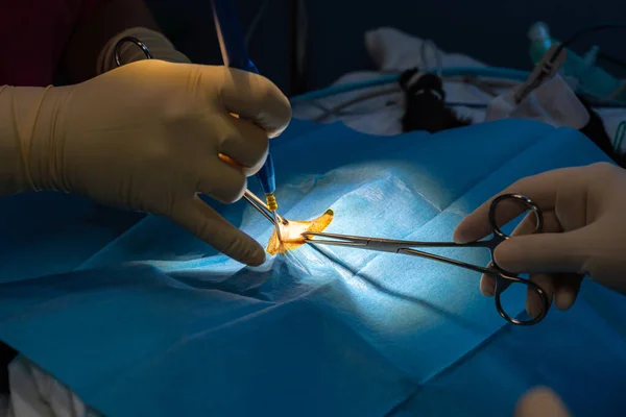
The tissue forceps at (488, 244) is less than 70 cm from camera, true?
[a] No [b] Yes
[b] Yes
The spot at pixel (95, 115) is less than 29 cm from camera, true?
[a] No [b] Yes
[a] No
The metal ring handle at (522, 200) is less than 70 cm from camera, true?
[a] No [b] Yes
[b] Yes
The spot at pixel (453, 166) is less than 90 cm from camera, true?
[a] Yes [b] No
[a] Yes
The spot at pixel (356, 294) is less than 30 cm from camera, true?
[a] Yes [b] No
[b] No
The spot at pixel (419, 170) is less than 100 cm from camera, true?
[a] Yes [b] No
[a] Yes
